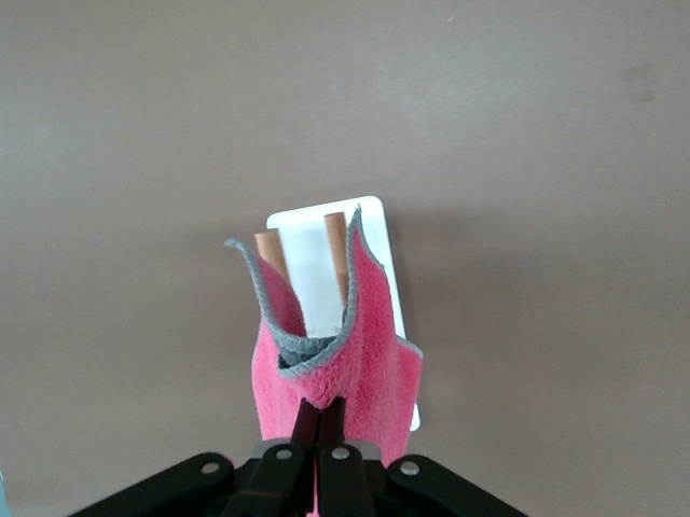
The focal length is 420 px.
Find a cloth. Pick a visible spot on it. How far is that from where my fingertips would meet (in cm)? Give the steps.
Where the fingertips would meet: at (322, 421), depth ≈ 16.4 cm
Cloth: at (364, 365), depth ≈ 17.6 cm
Forward = object depth - fingertip depth = 17.6 - 16.4 = 1.2 cm
Right of the fingertips ≈ 1.7 cm
Down from the fingertips ≈ -1.9 cm
Distance = sqrt(forward^2 + right^2 + down^2) = sqrt(1.2^2 + 1.7^2 + (-1.9)^2) = 2.8 cm
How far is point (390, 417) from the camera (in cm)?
19.3
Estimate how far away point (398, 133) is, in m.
0.359
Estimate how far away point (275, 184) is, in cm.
37.8
